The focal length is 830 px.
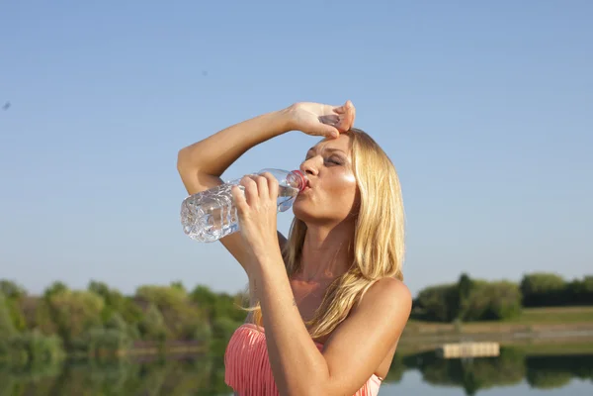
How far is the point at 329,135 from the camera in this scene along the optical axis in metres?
3.19

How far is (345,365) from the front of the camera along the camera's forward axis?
256cm

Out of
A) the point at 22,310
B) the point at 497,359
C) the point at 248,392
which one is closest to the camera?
the point at 248,392

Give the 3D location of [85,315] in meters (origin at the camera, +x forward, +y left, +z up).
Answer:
(45.34, 11.58, -6.43)

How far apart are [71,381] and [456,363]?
57.2 feet

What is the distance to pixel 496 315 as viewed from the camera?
48.0m

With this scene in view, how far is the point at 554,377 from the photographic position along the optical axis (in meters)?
27.4

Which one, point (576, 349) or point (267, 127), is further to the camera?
point (576, 349)

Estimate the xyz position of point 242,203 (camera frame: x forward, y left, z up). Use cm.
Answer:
(256, 17, -2)

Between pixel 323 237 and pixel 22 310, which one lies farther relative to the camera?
pixel 22 310

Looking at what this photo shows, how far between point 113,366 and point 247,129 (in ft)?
144

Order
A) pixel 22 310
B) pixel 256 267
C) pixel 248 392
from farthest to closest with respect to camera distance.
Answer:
pixel 22 310 > pixel 248 392 > pixel 256 267

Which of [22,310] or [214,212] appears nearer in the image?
[214,212]

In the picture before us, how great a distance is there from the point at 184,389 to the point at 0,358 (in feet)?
60.2

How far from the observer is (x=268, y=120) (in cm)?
349

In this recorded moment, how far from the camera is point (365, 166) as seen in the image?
301 cm

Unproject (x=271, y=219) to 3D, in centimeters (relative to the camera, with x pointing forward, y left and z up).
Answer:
(259, 8, -7)

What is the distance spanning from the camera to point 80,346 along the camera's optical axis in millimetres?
45781

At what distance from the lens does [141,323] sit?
156 feet

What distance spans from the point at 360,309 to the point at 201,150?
119 cm

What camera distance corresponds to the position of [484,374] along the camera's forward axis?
3114cm

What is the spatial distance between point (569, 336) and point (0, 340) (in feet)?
107

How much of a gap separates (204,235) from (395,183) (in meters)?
0.92
